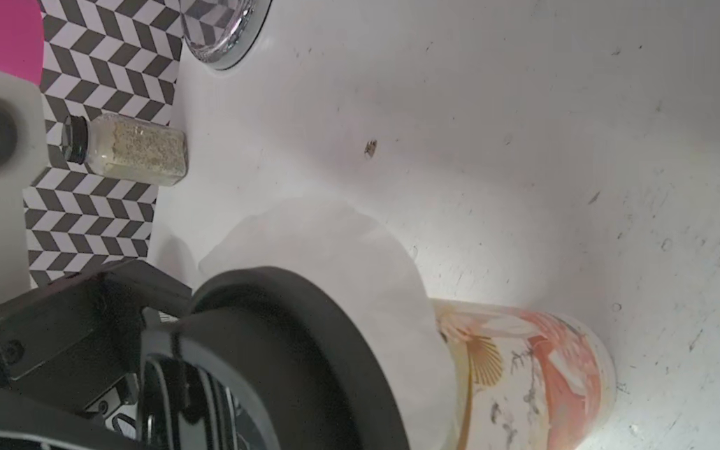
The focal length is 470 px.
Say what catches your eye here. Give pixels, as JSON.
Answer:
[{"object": "leak-proof paper", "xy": [319, 242]}, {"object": "black round lid", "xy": [312, 431]}]

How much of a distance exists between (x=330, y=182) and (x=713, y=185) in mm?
199

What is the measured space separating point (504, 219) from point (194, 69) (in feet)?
1.139

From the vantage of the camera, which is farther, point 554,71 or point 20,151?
point 554,71

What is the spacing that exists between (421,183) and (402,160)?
2.0cm

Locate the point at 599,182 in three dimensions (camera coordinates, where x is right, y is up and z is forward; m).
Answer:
(0.103, 0.016, 0.235)

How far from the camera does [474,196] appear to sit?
0.883 feet

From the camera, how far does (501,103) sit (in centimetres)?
26.6

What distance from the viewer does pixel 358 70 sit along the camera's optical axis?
329 mm

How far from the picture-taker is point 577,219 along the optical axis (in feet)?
0.782

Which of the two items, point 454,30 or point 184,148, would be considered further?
point 184,148

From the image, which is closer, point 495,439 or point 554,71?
point 495,439

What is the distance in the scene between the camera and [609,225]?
230 millimetres

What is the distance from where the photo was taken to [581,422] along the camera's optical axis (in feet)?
0.610

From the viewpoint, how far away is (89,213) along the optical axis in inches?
20.90

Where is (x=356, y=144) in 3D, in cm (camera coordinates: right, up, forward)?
(-0.5, 4.9, 32.4)

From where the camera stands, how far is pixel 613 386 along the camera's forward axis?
0.216m

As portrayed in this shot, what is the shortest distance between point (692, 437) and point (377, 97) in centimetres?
22.6
